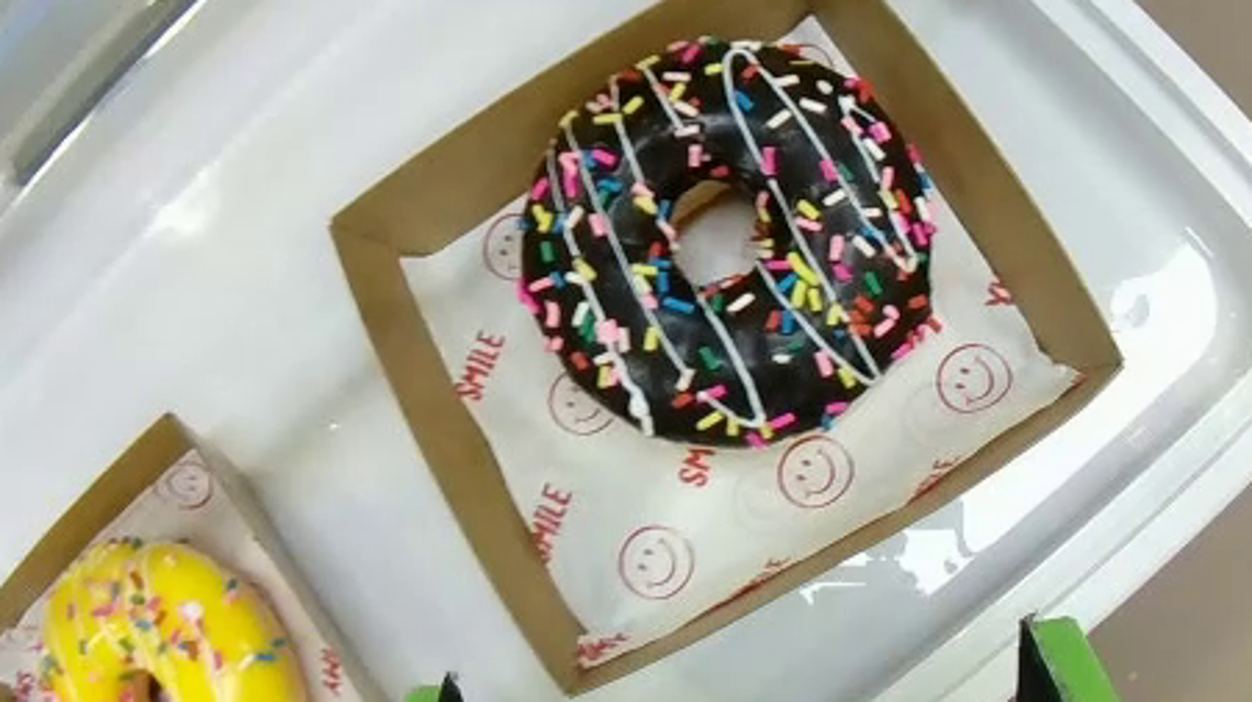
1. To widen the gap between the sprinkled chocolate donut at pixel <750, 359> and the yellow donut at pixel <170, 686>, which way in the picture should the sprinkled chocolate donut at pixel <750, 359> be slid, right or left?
right
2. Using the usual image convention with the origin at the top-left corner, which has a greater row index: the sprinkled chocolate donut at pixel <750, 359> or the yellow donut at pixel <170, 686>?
the yellow donut
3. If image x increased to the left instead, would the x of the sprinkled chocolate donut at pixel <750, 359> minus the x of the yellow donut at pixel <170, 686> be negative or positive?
negative
